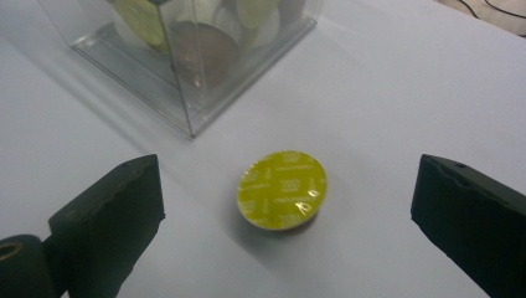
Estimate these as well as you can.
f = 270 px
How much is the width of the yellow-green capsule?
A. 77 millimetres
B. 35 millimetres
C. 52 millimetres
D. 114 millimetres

C.

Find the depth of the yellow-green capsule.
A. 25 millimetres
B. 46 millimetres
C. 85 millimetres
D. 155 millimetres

D.

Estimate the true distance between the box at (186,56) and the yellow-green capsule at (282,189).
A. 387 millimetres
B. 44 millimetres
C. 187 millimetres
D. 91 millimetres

D.

